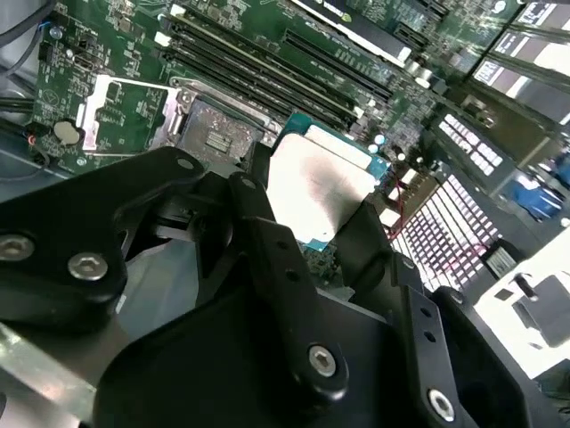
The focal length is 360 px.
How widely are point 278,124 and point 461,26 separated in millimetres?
146

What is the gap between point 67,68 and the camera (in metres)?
0.264

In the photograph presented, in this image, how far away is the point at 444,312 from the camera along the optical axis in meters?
0.105

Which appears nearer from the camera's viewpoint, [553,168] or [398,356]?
[398,356]

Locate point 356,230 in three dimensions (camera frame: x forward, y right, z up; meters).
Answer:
(0.146, 0.030, -0.008)

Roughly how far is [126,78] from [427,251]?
0.250 metres

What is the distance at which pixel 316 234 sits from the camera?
0.515ft

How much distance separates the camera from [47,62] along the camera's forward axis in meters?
0.259

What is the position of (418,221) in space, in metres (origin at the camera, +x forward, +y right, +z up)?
(0.275, 0.105, -0.007)

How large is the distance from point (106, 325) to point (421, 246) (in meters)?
0.234

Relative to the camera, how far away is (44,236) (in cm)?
6.3

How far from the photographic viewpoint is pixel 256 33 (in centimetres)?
24.7

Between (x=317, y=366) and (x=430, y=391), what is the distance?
0.080ft

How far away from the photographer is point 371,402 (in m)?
0.066

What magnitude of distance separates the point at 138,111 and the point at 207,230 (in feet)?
0.699

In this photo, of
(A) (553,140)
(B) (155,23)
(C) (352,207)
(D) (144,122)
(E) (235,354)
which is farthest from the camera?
(D) (144,122)

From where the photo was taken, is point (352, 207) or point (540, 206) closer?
point (352, 207)

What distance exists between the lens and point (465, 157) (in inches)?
8.85

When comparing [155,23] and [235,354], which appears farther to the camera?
[155,23]

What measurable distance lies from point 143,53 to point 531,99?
25.4 cm

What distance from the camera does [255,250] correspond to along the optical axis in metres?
0.082

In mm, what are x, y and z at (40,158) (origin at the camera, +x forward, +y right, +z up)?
(298, -207, 46)

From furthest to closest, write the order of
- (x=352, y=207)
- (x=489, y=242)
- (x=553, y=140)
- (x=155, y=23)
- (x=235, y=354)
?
(x=155, y=23)
(x=489, y=242)
(x=553, y=140)
(x=352, y=207)
(x=235, y=354)
